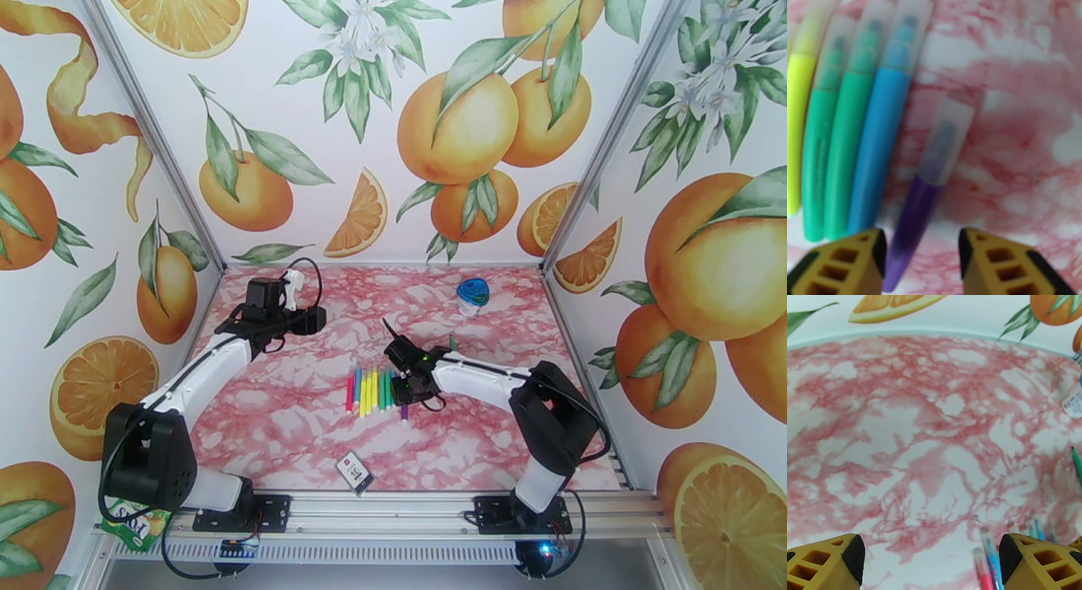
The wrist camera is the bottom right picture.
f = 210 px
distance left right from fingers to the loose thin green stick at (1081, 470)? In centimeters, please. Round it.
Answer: Right 33 centimeters
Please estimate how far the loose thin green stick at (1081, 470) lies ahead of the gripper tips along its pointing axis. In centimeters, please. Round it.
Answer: 23 centimeters
